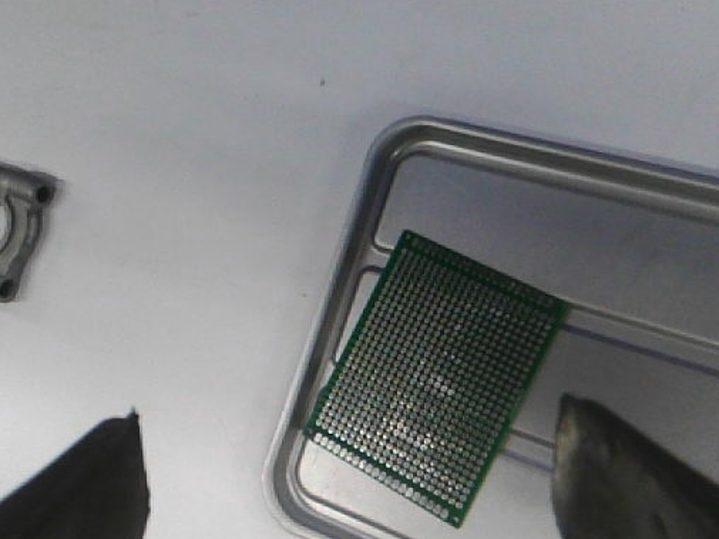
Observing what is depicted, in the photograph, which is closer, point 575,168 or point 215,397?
point 575,168

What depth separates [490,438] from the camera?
214 millimetres

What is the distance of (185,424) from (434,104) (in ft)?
0.459

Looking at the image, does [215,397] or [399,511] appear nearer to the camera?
[399,511]

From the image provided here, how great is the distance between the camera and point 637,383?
0.205 m

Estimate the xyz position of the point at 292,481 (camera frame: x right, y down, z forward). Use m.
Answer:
(-0.022, 0.070, 0.232)

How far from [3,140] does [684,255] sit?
254 mm

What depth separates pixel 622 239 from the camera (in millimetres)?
211

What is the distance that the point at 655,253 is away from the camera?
0.684 feet

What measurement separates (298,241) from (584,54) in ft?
0.360

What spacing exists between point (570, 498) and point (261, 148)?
0.573ft

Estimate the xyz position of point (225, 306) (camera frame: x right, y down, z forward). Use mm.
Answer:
(-48, 13, 246)

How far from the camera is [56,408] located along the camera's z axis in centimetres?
25.9

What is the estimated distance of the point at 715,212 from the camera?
205 millimetres

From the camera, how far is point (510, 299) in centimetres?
21.8

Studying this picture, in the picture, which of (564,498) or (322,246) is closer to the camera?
(564,498)

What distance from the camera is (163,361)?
0.821 feet

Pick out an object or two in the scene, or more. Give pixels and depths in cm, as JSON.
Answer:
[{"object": "tray", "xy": [483, 151], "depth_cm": 22.6}]
